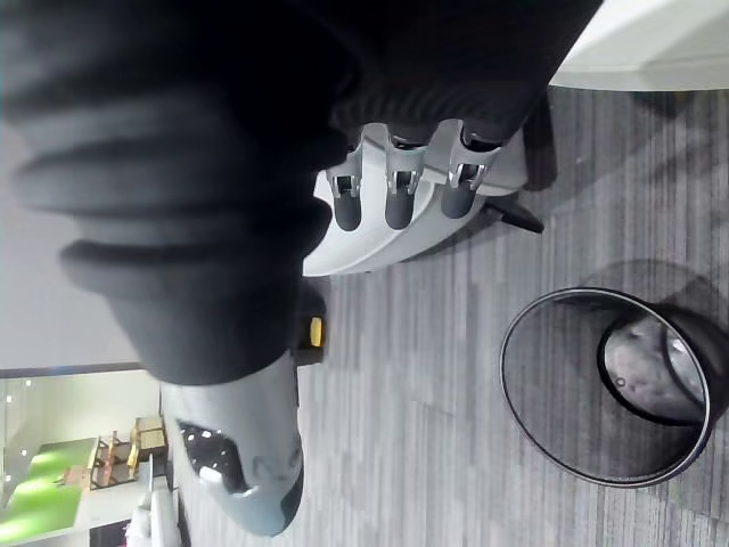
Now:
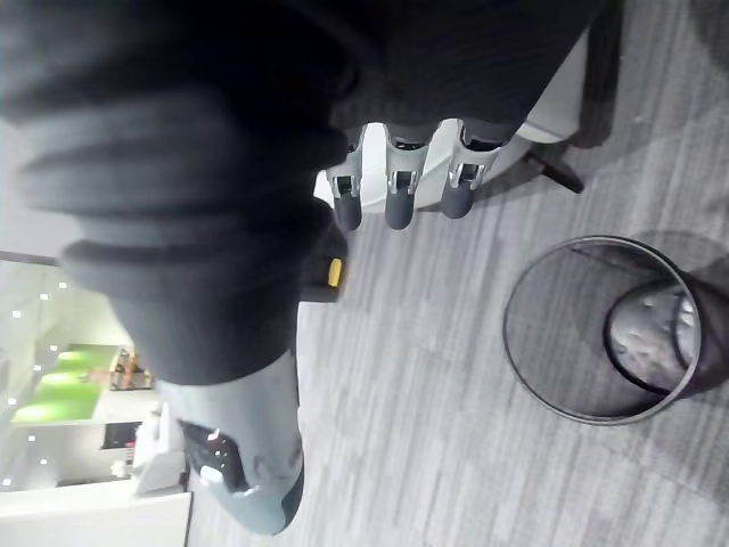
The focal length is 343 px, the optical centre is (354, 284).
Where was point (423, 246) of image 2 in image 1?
[400, 297]
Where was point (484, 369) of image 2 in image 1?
[488, 418]
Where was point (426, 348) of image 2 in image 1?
[424, 401]
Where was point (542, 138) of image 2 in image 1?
[496, 192]
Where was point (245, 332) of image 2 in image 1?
on the gripper
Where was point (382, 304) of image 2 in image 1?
[370, 360]
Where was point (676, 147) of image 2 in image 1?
[621, 181]
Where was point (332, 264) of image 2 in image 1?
[312, 324]
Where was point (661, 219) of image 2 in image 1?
[625, 250]
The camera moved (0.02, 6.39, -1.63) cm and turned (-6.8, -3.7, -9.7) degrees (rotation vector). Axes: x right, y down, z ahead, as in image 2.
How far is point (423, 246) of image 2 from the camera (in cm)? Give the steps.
Same point in image 1: (400, 297)
Lens distortion: small
Without the rotation = (400, 297) rotated by (6.8, 3.7, 9.7) degrees = (423, 266)
Parallax in y = 266 - 246 = 20 px
Pixels from centre = 266 - 284 = -18 px
Depth = (focal length * move down - pixels from centre * move ahead) / parallax = (343 * 6.39 - (-18) * (-1.63)) / 20 = (2191.77 - 29.34) / 20 = 2162.43 / 20 = 108.1 cm
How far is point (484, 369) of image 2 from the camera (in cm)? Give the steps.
Same point in image 1: (488, 418)
Lens distortion: small
Without the rotation = (488, 418) rotated by (6.8, 3.7, 9.7) degrees = (487, 398)
Parallax in y = 398 - 369 = 29 px
Pixels from centre = 398 - 284 = 114 px
Depth = (focal length * move down - pixels from centre * move ahead) / parallax = (343 * 6.39 - 114 * (-1.63)) / 29 = (2191.77 - (-185.82)) / 29 = 2377.59 / 29 = 82.0 cm
